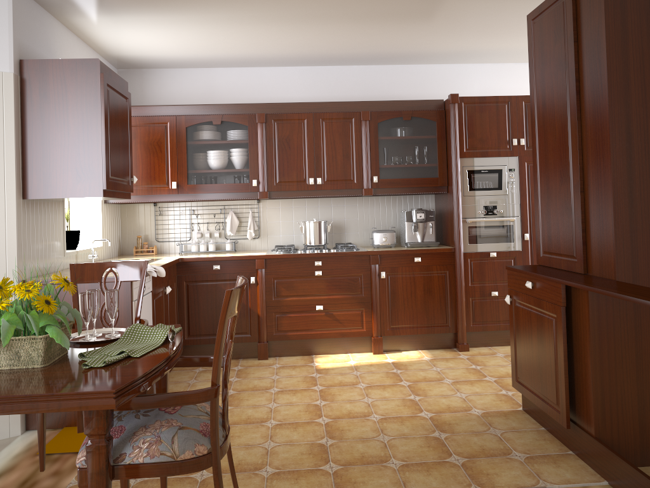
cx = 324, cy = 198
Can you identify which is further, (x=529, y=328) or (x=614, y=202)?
(x=529, y=328)

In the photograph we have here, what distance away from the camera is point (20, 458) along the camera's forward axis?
8.89 feet

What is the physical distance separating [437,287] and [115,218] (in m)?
2.74

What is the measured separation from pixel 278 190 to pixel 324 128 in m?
0.64

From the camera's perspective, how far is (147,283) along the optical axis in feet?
11.3

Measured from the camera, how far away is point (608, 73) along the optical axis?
7.96ft

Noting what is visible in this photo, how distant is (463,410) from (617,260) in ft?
4.15

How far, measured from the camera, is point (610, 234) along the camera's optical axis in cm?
244

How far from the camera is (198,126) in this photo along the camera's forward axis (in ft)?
14.8

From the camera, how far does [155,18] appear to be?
3699 millimetres

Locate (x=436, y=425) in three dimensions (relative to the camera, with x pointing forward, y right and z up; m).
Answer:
(2.93, 0.58, -1.18)

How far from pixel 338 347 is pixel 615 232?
2.55 meters

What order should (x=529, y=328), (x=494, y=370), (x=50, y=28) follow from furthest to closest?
(x=494, y=370), (x=50, y=28), (x=529, y=328)

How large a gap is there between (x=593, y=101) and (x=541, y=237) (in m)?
0.85

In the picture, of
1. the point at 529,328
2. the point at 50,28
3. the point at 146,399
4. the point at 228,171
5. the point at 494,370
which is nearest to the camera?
the point at 146,399

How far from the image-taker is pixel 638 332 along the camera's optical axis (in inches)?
94.8

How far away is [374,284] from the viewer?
443 cm

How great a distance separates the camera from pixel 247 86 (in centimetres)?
501

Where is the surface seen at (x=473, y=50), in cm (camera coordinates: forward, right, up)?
(471, 125, 125)

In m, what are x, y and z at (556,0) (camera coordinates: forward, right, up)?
(2.82, 1.16, 0.99)

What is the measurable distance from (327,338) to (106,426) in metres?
3.27

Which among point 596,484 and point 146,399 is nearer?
point 146,399
